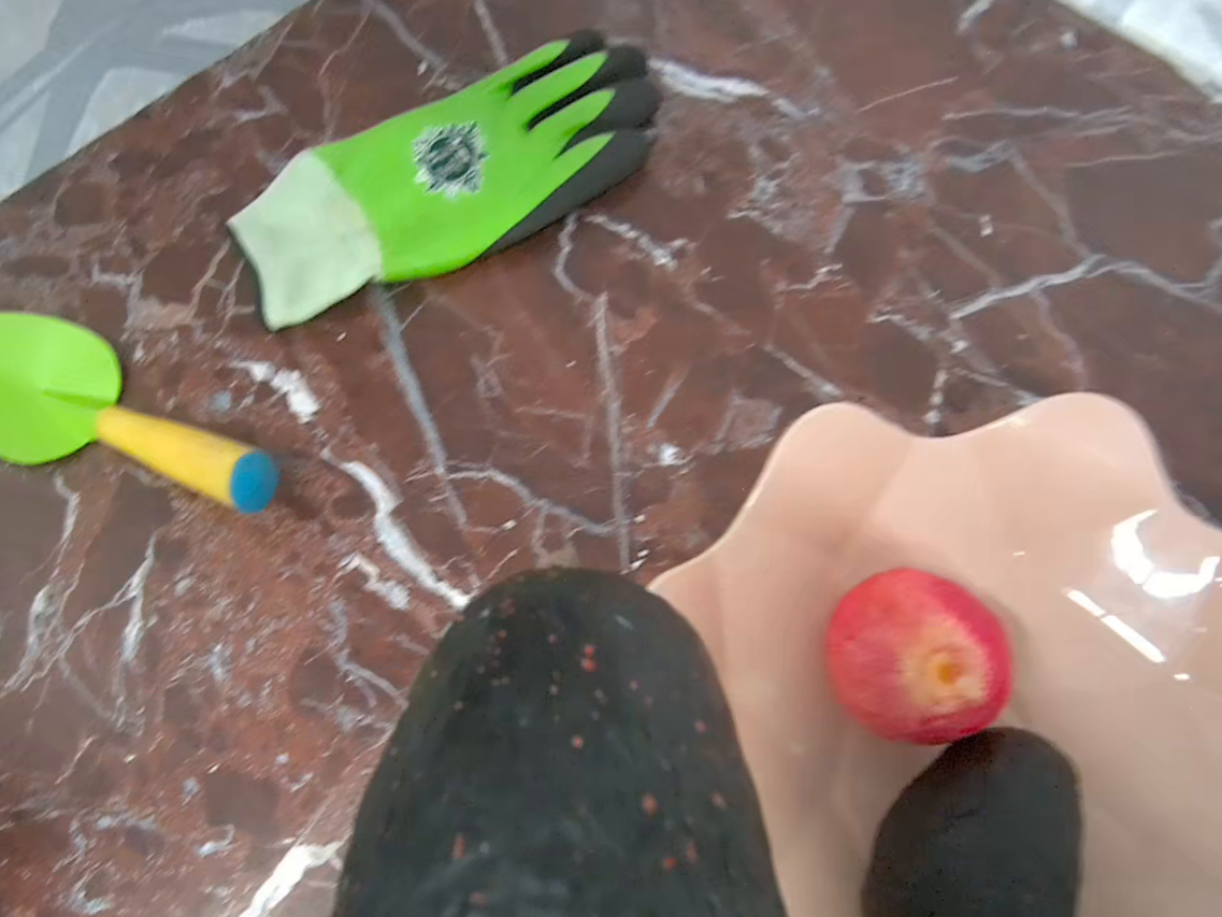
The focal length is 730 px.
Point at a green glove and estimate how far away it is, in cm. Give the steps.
Pixel: (429, 192)
Edges: (253, 266), (654, 89)
Apparent size = √((654 − 253)² + (266 − 89)²) = 438 px
True size ≈ 22.9 cm
Depth = focal length × true size ÷ apparent size = 730 × 22.9 ÷ 438 = 38.2 cm
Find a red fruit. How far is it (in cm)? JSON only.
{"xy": [917, 645], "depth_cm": 24.0}
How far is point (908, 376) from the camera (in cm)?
34.1
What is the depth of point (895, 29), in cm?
42.0
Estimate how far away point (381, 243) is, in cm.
36.9
